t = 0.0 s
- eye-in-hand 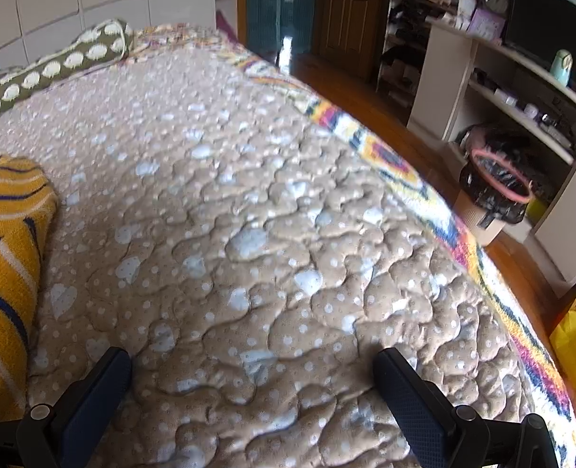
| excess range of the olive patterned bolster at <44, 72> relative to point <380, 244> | 229 mm |
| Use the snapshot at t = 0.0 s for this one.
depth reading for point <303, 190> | 173 mm |
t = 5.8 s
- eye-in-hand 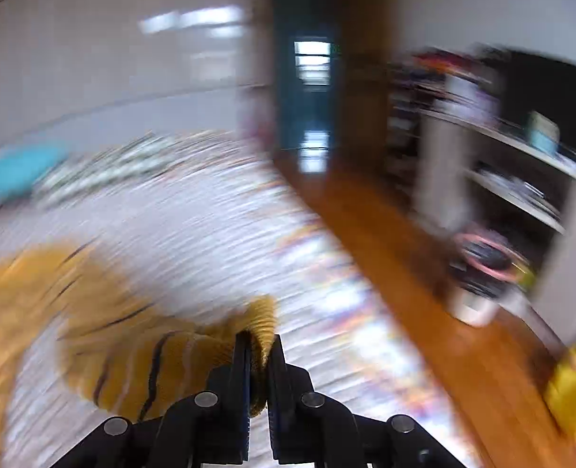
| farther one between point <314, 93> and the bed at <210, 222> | point <314, 93> |
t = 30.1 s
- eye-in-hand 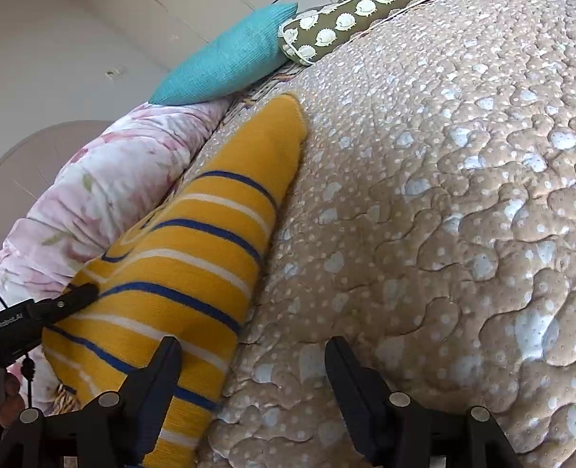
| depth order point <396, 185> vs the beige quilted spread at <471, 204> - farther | point <396, 185> |
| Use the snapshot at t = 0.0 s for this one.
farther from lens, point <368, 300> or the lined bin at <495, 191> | the lined bin at <495, 191> |
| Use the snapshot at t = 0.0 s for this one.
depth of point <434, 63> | 1134 mm |
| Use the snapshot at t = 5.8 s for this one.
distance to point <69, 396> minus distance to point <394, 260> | -1229 mm |
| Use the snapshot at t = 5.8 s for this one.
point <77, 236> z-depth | 459 mm |
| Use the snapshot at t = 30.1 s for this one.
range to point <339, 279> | 144 mm |
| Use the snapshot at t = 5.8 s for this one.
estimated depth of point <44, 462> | 119 mm |
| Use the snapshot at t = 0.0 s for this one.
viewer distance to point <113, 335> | 101 mm |
